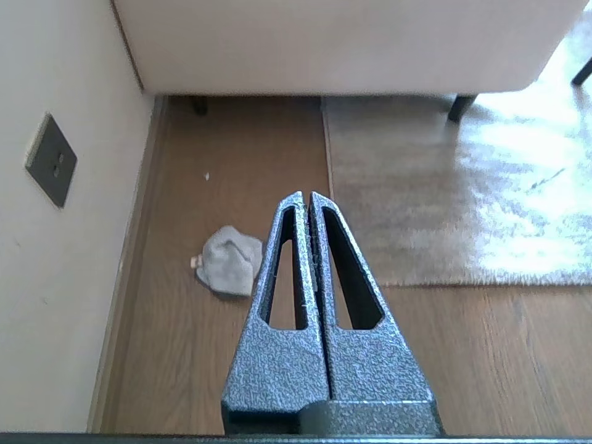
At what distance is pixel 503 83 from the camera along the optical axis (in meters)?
0.871

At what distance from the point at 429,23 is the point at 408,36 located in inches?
1.56

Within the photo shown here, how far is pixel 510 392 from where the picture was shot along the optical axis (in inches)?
28.10

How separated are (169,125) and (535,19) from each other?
2.568ft

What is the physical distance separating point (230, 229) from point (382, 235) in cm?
31.3

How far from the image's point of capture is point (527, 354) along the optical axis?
75.0cm

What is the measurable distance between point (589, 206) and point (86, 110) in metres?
1.021

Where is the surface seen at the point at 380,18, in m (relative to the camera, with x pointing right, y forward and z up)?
(0.147, 0.727, 0.359)

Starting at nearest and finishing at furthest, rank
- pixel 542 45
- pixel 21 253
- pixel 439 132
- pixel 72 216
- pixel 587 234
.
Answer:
pixel 21 253, pixel 72 216, pixel 542 45, pixel 587 234, pixel 439 132

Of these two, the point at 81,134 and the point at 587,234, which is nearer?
the point at 81,134

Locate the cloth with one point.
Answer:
[229, 264]

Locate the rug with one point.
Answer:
(493,203)

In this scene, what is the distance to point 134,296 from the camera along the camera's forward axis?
0.743m

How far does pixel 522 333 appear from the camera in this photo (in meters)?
0.770

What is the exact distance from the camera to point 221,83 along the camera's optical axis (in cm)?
82.2

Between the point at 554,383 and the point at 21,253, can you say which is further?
the point at 554,383

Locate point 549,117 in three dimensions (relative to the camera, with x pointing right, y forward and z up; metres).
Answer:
(0.642, 1.068, 0.266)

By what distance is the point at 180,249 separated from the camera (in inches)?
31.94

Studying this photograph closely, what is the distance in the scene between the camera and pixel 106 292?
643 mm
